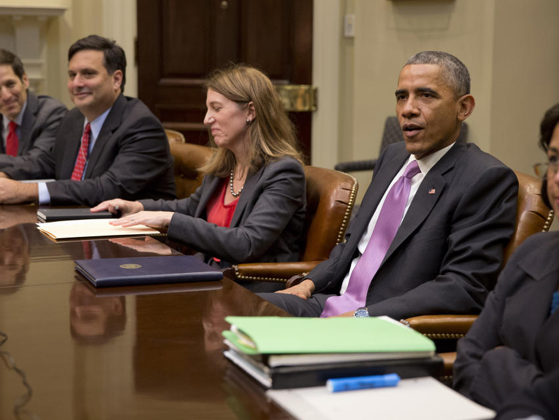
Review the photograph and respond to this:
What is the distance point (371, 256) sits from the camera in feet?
7.04

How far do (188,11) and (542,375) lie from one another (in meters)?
4.76

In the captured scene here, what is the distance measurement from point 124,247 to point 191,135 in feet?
11.7

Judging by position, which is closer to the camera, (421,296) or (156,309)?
(156,309)

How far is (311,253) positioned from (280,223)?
0.18 m

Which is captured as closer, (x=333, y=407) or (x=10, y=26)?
(x=333, y=407)

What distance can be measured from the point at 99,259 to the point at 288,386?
0.98 m

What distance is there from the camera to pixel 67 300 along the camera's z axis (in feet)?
5.19

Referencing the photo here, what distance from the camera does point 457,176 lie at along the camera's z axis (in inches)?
78.3

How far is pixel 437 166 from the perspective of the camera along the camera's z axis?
6.72 feet

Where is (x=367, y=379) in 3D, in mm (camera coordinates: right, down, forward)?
(125, 242, 1043)

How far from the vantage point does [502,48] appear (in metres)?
4.30

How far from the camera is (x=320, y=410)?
0.97 m

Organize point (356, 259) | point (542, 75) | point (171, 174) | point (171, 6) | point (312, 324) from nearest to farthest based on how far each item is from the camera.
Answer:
point (312, 324) < point (356, 259) < point (171, 174) < point (542, 75) < point (171, 6)

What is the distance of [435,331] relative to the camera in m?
1.74

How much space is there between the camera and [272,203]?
2.43 m

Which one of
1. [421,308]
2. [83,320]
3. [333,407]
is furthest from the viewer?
[421,308]

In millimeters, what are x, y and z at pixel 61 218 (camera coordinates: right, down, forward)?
(-787, 30, 2657)

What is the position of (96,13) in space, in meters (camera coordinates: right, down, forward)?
(-1.44, -1.54, 5.77)

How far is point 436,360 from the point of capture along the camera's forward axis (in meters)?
1.11

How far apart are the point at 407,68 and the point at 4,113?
308 centimetres

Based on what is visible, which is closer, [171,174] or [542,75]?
[171,174]

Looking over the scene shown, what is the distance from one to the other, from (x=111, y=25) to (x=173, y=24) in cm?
46
